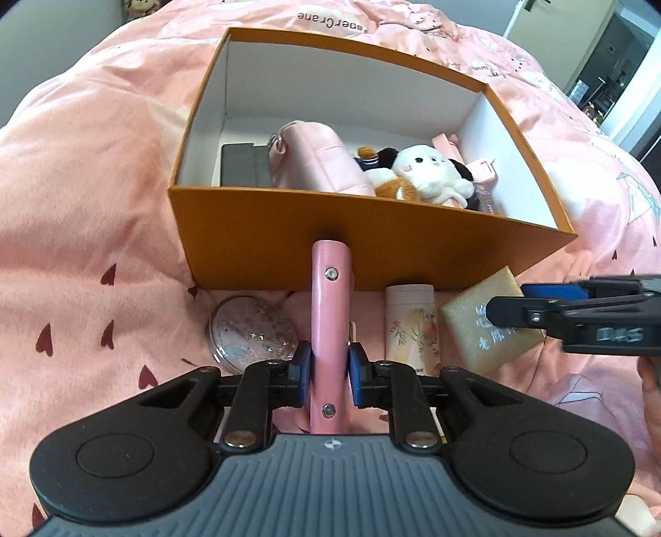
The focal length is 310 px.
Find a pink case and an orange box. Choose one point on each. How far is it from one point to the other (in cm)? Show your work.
Pink case: pixel (330, 313), depth: about 13.9 cm
Orange box: pixel (264, 239), depth: about 16.8 cm
Gap in the image plane: about 5.2 cm
Depth gap = 16.8 - 13.9 = 2.9 cm
Total distance = sqrt(gap in the image plane^2 + depth gap^2) = sqrt(5.2^2 + 2.9^2) = 6.0 cm
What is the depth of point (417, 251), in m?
0.198
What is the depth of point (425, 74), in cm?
27.5
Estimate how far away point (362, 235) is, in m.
0.173
